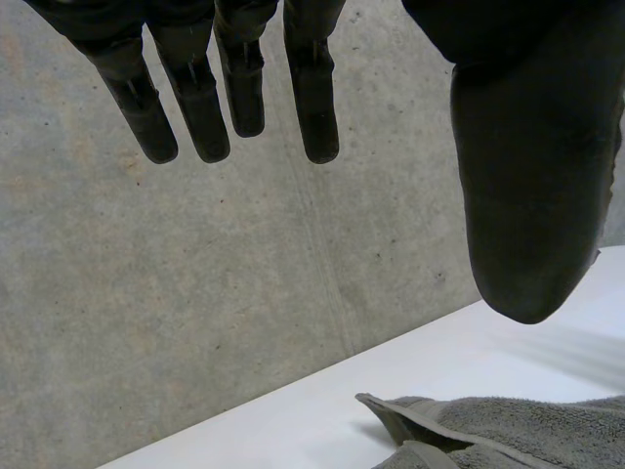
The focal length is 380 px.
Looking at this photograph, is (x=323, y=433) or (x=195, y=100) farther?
(x=323, y=433)

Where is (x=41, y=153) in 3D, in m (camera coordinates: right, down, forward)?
(-0.375, -0.116, 0.523)

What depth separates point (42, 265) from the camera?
0.523 meters

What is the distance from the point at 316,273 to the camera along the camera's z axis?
0.649 meters

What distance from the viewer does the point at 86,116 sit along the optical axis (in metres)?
0.540

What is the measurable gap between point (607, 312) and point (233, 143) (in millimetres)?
671

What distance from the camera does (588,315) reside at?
628 mm

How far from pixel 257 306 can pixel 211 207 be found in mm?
173

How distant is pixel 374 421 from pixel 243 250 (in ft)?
1.022

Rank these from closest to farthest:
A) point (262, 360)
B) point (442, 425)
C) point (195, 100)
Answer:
point (195, 100)
point (442, 425)
point (262, 360)

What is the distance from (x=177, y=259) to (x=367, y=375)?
0.343 metres

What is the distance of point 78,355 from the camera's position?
536 mm

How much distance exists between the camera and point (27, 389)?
51.7 cm

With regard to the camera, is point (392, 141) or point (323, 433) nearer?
point (323, 433)

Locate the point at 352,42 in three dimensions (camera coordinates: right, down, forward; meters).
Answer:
(0.068, -0.343, 0.669)

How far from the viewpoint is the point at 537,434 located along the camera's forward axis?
0.824ft

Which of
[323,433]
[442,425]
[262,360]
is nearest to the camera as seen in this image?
[442,425]

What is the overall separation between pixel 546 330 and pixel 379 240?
0.303m

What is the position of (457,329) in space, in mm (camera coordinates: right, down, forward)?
(251, 161, 667)

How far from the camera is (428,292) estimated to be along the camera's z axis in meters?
0.718

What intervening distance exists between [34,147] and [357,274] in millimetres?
520

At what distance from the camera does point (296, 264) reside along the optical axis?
2.091 feet

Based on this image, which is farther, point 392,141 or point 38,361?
point 392,141
